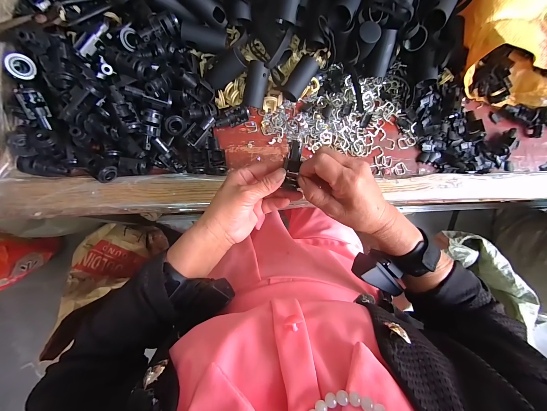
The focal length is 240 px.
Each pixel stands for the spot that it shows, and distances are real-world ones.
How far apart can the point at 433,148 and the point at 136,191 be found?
1.578ft

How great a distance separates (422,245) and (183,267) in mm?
259

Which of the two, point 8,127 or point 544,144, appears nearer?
point 8,127

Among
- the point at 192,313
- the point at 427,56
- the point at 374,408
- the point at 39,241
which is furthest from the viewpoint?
the point at 39,241

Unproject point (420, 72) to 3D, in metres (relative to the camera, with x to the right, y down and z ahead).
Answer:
(0.235, -0.212, 0.380)

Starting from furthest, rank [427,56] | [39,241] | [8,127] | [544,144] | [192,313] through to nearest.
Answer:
[39,241], [544,144], [427,56], [8,127], [192,313]

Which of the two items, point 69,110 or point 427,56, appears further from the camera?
point 427,56

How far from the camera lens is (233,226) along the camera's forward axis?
0.26 meters

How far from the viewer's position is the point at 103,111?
29.4cm

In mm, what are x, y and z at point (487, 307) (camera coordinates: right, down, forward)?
(234, 112, 261)

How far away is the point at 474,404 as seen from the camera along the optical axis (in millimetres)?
158

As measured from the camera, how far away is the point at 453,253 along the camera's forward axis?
1.829 feet

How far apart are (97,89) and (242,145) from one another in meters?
0.19

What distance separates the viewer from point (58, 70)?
27.2 cm

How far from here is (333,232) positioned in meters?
0.47

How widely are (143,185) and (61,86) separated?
140mm

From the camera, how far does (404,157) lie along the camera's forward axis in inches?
16.12

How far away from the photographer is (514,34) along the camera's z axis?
12.70 inches

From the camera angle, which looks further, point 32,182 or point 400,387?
point 32,182

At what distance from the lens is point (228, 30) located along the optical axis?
1.191 ft

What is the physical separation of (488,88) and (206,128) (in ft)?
1.65

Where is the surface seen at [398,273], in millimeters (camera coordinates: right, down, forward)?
(151, 83, 289)

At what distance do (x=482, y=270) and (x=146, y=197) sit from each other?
2.546ft
